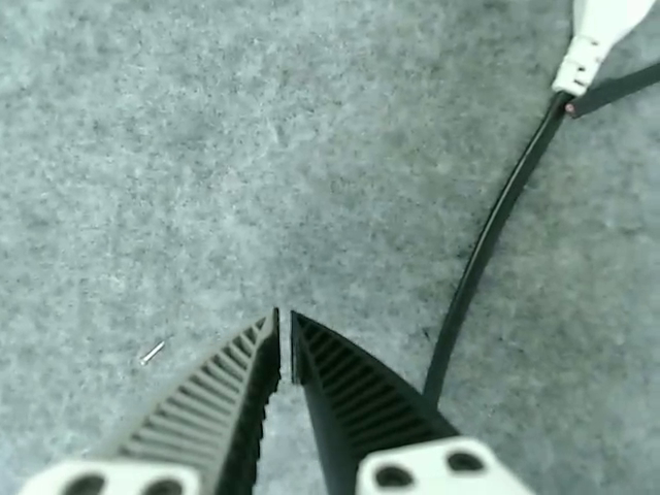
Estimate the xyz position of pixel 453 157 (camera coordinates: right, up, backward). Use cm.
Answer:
(3.9, 2.8, -14.5)

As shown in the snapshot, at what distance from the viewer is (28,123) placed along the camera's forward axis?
14.3 cm

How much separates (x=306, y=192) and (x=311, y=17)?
0.173 ft

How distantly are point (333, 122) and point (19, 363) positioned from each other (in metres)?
0.126

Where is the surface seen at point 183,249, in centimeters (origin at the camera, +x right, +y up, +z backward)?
(-4.5, 0.0, -14.7)

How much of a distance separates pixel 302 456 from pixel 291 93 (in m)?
0.115

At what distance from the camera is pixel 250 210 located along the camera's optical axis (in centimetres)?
14.6

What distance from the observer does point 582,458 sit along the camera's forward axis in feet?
0.501

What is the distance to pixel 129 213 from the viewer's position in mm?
146

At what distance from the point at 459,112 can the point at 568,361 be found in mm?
87

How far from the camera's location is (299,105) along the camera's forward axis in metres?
0.143

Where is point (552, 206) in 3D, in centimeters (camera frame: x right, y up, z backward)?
(7.0, 1.3, -14.6)

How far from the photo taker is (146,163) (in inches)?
5.67

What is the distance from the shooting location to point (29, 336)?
0.149 m

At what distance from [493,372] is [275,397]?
7.0 centimetres

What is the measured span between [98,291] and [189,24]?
0.087 meters

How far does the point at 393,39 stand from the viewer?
0.142 m

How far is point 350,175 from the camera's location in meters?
0.145
